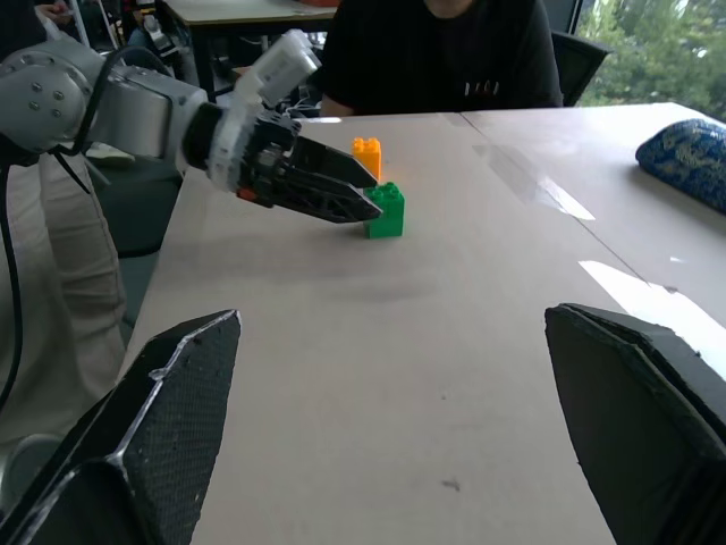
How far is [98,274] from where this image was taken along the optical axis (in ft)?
2.591

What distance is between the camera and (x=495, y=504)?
214 millimetres

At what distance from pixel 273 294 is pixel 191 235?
118mm

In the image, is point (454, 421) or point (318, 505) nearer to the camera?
point (318, 505)

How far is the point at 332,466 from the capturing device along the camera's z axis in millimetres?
230

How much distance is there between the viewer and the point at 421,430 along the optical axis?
0.247m

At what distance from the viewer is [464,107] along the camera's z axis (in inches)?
32.90

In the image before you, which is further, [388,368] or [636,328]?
[388,368]

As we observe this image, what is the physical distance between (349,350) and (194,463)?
0.223m

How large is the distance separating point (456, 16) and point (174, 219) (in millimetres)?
636

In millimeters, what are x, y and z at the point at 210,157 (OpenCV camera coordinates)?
(-104, -82, 314)

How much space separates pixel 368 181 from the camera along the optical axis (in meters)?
0.379

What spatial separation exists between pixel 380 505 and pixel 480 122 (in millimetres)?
603

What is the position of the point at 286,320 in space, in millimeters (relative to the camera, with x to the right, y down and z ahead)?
(-50, 34, 315)

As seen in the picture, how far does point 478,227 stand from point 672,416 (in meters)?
0.373

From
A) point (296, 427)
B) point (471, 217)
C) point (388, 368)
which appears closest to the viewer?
point (296, 427)

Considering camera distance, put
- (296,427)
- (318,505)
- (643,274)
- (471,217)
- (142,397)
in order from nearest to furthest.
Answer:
(142,397) < (318,505) < (296,427) < (643,274) < (471,217)

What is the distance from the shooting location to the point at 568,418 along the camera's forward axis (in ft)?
0.293

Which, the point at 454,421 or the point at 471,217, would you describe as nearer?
the point at 454,421

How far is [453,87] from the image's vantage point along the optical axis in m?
0.825

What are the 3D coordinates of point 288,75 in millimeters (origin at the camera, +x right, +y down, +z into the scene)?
(-46, -133, 300)

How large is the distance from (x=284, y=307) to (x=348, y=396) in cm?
9.2

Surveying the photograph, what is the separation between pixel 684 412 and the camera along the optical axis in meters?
0.060
